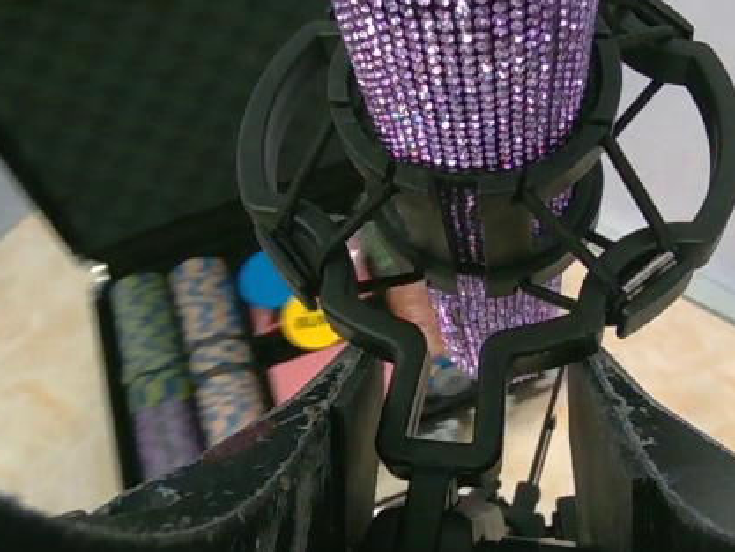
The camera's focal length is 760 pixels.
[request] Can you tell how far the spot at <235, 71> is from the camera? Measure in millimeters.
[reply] 537 mm
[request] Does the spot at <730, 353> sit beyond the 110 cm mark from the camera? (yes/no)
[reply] no
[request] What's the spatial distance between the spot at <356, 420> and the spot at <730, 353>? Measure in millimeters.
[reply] 492 mm
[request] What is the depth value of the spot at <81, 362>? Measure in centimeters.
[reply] 61.7 cm
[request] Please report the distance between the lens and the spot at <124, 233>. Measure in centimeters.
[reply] 60.6 cm
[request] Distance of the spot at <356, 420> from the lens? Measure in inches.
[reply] 4.2 in
